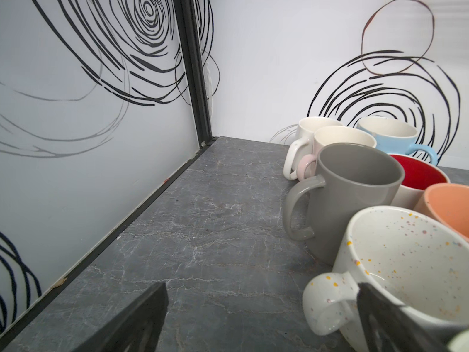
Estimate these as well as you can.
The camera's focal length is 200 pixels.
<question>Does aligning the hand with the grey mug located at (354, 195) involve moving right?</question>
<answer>yes</answer>
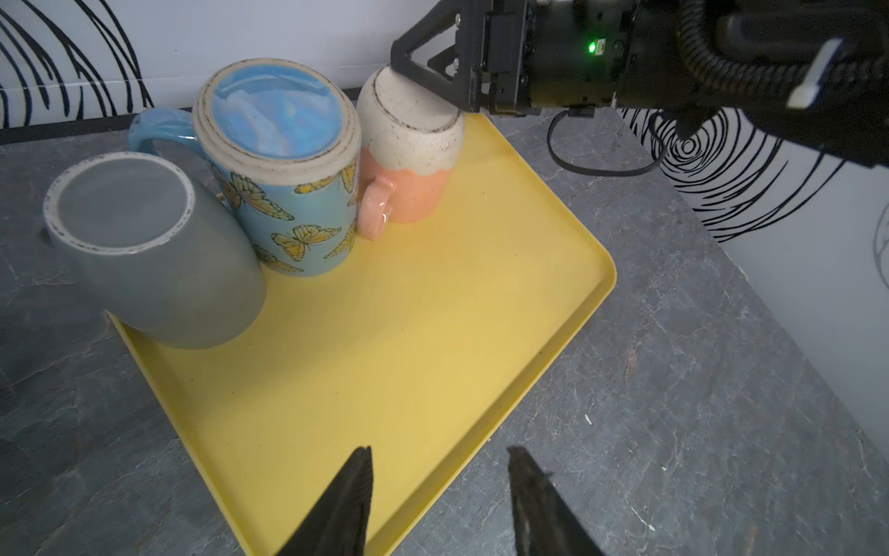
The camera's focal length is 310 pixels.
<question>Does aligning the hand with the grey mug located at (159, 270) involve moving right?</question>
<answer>no</answer>
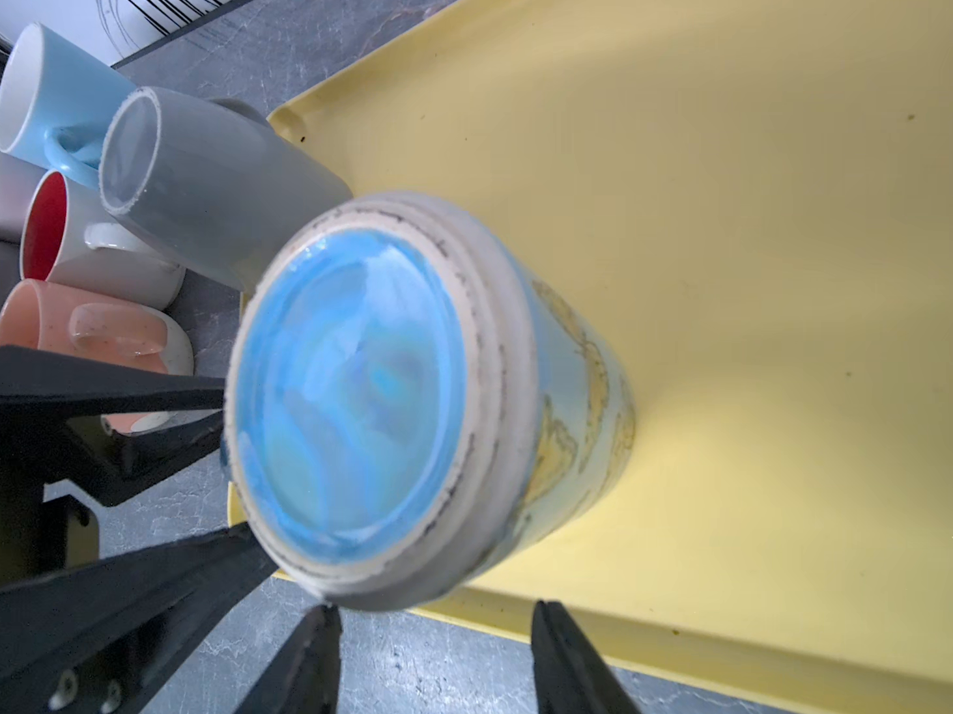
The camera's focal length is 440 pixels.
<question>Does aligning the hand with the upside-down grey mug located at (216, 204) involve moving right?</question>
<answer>no</answer>
